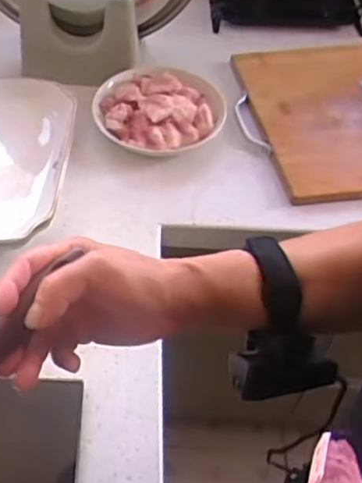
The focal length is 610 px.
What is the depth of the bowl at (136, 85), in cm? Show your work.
Endpoints: (92, 112), (226, 112)
Physical size ≈ 18.1 cm
Size in pixels = 226 − 92 = 134 px
Depth = focal length × physical size ÷ size in pixels = 610 × 18.1 ÷ 134 = 82.4 cm
